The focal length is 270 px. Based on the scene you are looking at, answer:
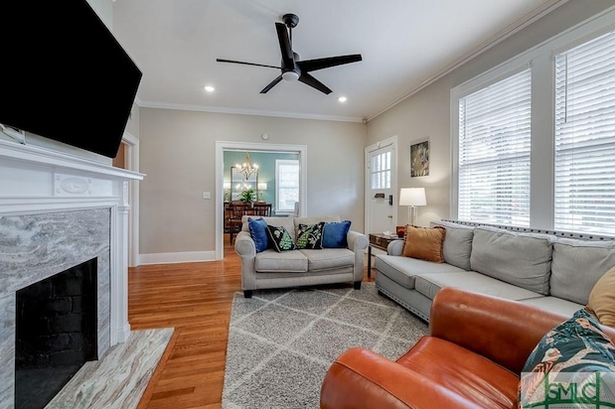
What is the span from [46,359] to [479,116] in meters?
4.08

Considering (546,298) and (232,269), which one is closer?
(546,298)

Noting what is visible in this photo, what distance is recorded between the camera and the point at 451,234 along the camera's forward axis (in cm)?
273

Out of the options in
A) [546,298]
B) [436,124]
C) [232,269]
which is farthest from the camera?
[232,269]

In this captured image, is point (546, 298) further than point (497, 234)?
No

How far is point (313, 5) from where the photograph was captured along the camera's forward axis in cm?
220

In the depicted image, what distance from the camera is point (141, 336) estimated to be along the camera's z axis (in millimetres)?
2128

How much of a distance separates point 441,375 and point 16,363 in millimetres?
1984

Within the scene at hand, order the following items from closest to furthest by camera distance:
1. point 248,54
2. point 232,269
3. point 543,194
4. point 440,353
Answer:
point 440,353 < point 543,194 < point 248,54 < point 232,269

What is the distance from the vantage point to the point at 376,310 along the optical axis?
2631 millimetres

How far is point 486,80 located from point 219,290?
12.2 feet

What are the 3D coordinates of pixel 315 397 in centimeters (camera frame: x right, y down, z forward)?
(4, 105, 148)

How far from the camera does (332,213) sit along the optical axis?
5.32 meters

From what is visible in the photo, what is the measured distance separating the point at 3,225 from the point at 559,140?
354 centimetres

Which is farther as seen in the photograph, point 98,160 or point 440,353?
point 98,160

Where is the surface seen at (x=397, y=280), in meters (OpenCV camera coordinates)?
(0.86, 0.72, 2.59)

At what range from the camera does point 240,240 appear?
290cm

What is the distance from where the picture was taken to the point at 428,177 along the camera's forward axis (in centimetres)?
365

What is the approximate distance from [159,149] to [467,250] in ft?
15.0

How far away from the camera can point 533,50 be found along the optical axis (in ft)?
7.82

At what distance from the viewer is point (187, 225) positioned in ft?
15.1

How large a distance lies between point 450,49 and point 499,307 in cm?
280

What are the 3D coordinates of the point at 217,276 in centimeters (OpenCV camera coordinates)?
(-126, 100, 376)
